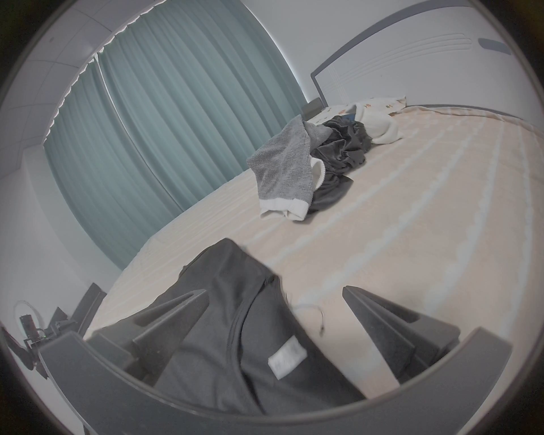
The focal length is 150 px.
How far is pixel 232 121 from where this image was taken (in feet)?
3.96

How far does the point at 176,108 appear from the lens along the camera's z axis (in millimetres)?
1017

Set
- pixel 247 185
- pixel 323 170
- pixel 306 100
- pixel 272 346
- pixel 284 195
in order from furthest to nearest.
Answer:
1. pixel 306 100
2. pixel 247 185
3. pixel 284 195
4. pixel 323 170
5. pixel 272 346

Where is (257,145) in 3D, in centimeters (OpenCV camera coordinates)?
(-13.8, -71.1, 136.9)

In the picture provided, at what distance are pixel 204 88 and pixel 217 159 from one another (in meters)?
0.72

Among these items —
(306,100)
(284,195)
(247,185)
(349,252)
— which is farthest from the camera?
(306,100)

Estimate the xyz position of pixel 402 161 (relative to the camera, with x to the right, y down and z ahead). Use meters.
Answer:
(0.254, -0.109, 0.215)

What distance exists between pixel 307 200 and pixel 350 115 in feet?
0.99

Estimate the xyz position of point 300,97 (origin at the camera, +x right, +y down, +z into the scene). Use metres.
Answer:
(0.305, -1.255, 1.270)

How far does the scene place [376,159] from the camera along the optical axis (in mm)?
268

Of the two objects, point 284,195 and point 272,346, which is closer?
point 272,346

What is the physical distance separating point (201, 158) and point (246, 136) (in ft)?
1.57

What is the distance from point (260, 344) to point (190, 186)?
5.045 feet

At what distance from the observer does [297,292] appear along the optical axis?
0.465 feet

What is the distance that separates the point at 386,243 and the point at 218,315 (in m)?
0.20

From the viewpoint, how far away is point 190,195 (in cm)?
138.6

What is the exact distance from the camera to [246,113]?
121.6cm

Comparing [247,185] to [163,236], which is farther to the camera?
[163,236]

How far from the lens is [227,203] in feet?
1.80

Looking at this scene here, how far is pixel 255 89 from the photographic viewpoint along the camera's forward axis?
3.770 ft

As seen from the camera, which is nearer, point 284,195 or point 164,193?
point 284,195

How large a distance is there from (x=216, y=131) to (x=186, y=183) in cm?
58.9

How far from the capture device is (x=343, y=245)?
15.8 cm
